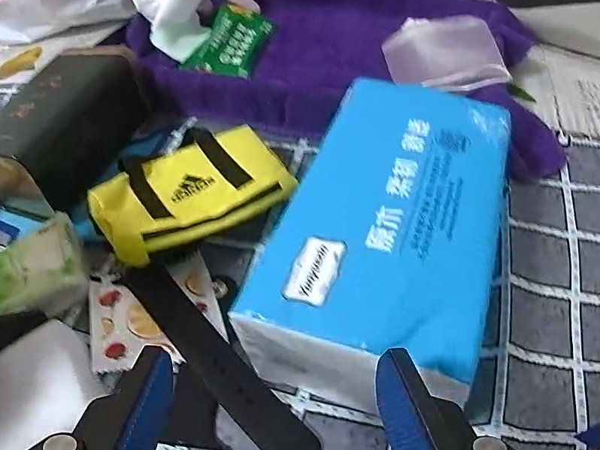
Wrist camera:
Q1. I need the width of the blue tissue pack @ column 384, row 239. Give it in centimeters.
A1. about 8.5 cm

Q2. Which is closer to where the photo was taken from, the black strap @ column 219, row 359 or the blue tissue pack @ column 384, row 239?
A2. the blue tissue pack

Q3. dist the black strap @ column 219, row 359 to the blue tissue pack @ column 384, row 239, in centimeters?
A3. about 9.1 cm

